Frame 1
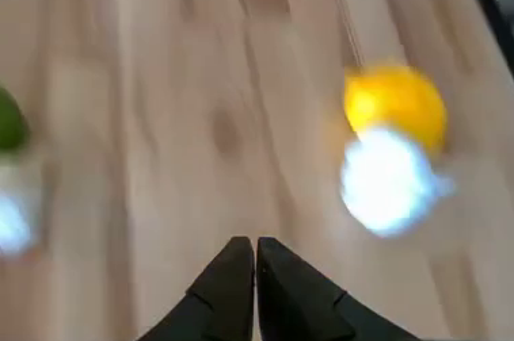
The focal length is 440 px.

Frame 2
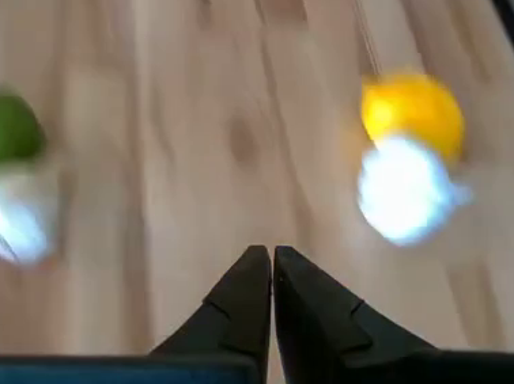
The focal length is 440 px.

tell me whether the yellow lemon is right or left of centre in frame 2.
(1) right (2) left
(1) right
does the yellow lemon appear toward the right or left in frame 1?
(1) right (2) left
(1) right
